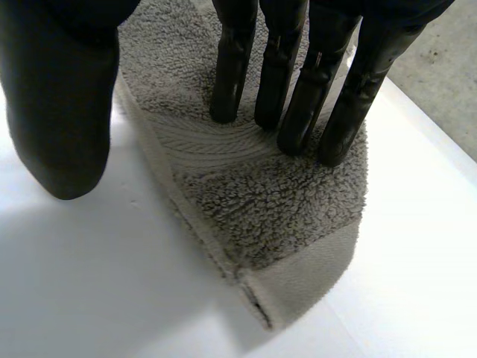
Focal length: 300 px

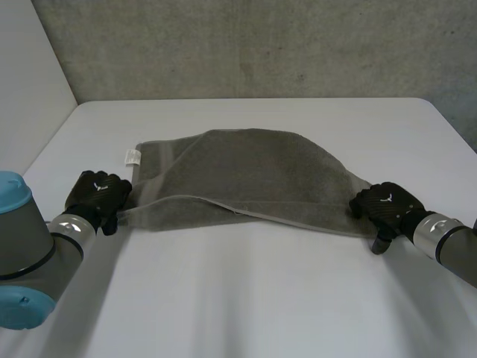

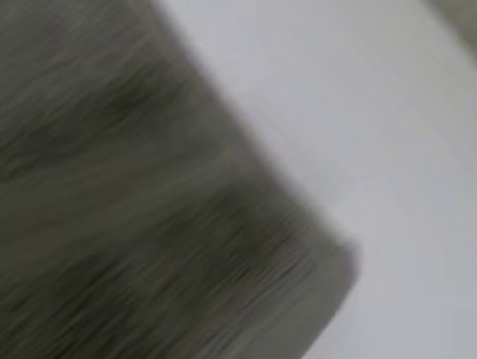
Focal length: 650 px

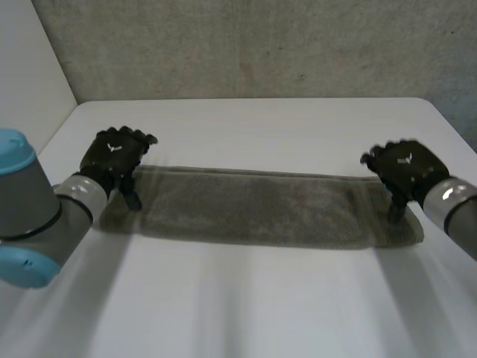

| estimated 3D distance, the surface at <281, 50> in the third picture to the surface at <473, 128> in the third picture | 20.8 cm |
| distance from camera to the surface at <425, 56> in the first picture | 52.5 cm |
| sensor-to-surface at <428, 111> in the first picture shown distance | 54.0 cm |
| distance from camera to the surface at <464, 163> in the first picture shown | 46.2 cm |
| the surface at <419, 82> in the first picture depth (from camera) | 54.0 cm |
